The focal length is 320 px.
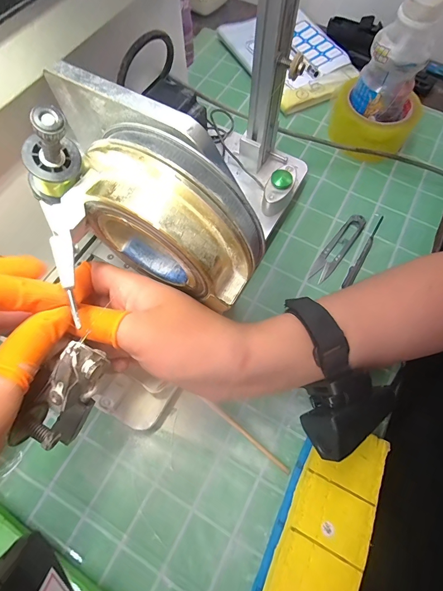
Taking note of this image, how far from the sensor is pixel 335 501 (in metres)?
0.252

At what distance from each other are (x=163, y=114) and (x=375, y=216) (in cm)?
30.7

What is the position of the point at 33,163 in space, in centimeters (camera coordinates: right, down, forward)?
(-9.5, -6.7, 16.1)

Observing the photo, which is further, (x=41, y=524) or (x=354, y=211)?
(x=354, y=211)

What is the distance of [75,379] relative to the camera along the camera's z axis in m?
0.183

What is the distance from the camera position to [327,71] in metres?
0.447

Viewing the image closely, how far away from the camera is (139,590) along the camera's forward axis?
0.251 meters

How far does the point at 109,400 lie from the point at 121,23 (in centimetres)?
31.8

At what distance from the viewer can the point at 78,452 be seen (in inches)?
11.36

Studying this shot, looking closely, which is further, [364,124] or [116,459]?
[364,124]

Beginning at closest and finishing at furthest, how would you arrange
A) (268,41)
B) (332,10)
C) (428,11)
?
(268,41), (428,11), (332,10)

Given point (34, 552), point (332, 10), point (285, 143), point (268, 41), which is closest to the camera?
point (34, 552)

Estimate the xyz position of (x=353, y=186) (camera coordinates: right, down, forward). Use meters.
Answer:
(0.165, -0.137, 0.388)

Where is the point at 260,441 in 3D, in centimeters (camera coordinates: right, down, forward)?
(3.6, 13.1, 29.2)

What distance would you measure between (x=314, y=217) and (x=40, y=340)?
1.059ft

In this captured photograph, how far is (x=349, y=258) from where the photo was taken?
1.182 ft

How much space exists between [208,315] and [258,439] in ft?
0.503

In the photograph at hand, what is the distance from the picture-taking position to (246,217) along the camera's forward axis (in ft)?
0.552

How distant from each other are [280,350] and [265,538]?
171 millimetres

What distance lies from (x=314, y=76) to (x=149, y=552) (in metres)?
0.583

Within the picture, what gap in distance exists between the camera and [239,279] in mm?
199

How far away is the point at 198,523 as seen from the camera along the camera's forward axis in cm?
26.8

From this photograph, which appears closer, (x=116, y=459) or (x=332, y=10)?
(x=116, y=459)
